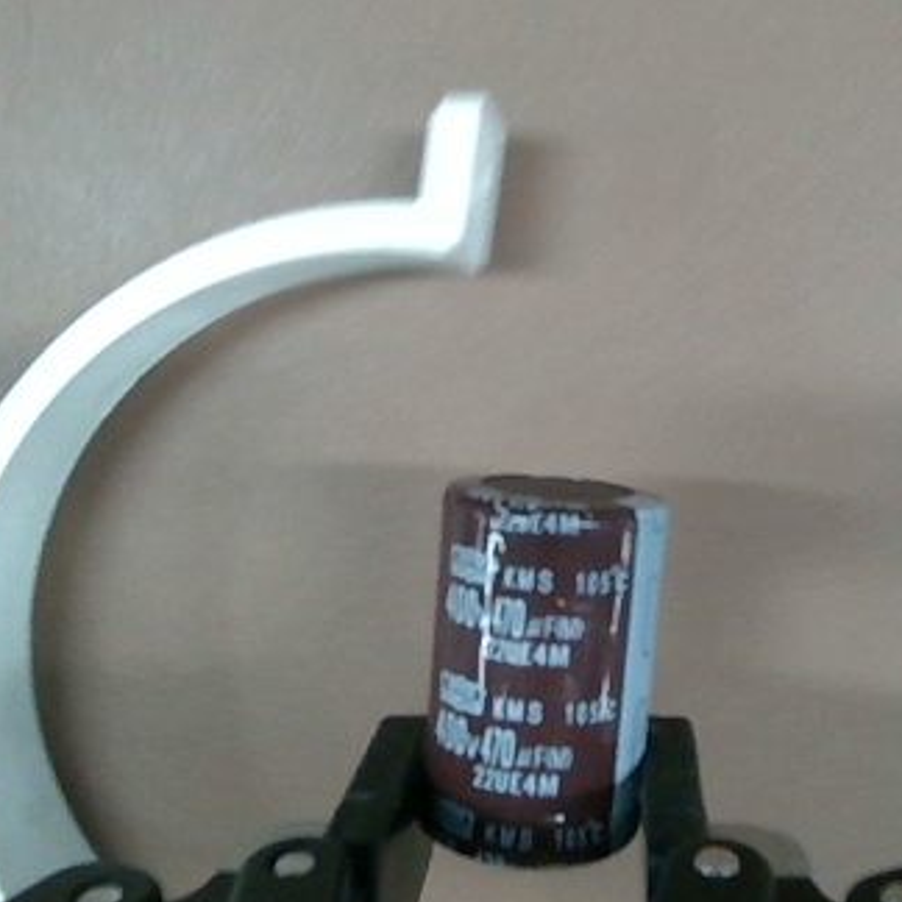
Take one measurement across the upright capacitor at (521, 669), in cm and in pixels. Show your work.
Real span ≈ 2.8 cm
Edges: (433, 662), (652, 680)
Span in the image = √((652 − 433)² + (680 − 662)²) = 220 px
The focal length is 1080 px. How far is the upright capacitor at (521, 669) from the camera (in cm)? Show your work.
Depth = focal length × real span ÷ span in the image = 1080 × 2.8 ÷ 220 = 13.7 cm
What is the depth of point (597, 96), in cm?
19.6
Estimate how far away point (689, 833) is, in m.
0.13
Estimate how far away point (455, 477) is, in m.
0.20
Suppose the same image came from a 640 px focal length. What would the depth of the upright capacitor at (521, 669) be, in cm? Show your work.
Depth = focal length × real span ÷ span in the image = 640 × 2.8 ÷ 220 = 8.1 cm
